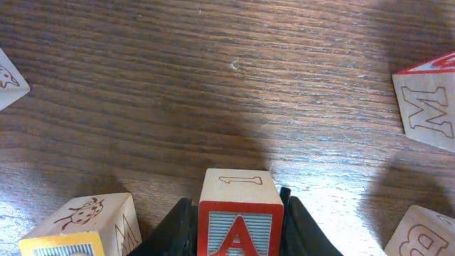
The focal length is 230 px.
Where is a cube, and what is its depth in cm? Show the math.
Pixel: (240, 203)
Edge pixels: (199, 212), (283, 212)
Apparent size = 283 − 199 = 84 px
Actual size ≈ 2.9 cm
Depth = focal length × actual size ÷ apparent size = 230 × 2.9 ÷ 84 = 7.9 cm
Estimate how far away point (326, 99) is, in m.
0.104
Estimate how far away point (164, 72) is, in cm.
10.1
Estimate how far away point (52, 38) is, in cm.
9.8
